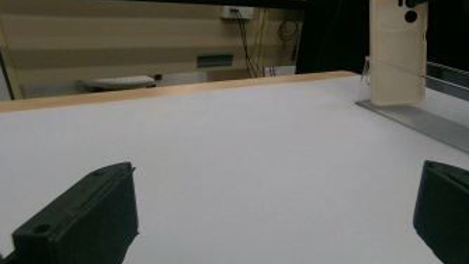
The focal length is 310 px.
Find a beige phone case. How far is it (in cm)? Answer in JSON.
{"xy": [398, 21], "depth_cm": 46.9}
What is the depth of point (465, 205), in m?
0.08
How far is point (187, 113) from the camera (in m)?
0.39
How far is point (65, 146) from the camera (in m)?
0.29
